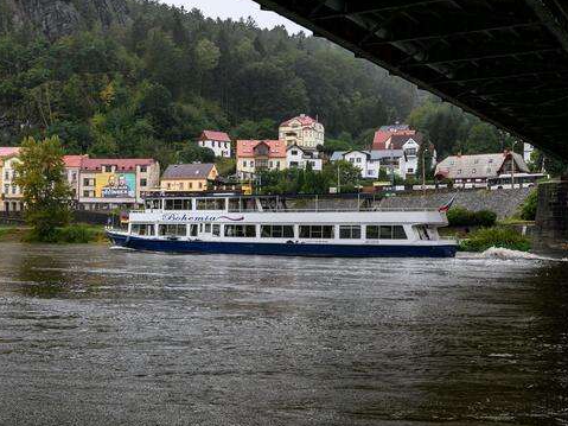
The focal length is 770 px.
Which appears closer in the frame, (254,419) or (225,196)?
(254,419)

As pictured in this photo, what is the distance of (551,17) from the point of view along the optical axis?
16.6 meters

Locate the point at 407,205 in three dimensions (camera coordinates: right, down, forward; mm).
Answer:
(11239, -633, 74292)

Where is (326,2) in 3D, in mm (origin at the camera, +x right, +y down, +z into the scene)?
(866, -4446, 16766)

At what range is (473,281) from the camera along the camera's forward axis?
96.7ft

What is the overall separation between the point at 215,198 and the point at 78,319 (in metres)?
35.5

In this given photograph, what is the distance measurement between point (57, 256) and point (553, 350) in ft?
118

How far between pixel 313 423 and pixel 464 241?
52.0m

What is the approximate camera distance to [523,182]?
8250 centimetres

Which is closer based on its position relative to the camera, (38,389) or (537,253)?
(38,389)

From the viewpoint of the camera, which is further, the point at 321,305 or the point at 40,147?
the point at 40,147

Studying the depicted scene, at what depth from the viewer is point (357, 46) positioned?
1952 cm

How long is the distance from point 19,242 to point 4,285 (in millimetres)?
48396

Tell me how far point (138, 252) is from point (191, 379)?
42973mm

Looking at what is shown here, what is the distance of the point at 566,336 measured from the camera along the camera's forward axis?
1550cm

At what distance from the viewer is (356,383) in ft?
32.6

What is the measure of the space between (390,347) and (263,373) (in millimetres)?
3461

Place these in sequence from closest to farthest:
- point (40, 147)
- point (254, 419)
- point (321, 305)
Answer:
point (254, 419)
point (321, 305)
point (40, 147)

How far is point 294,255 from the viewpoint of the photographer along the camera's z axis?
47.5 meters

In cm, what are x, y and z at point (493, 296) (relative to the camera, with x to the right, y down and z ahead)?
(607, 245, 2380)

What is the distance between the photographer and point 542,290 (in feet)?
86.7

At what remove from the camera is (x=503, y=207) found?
68445 mm

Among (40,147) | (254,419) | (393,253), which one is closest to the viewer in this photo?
(254,419)
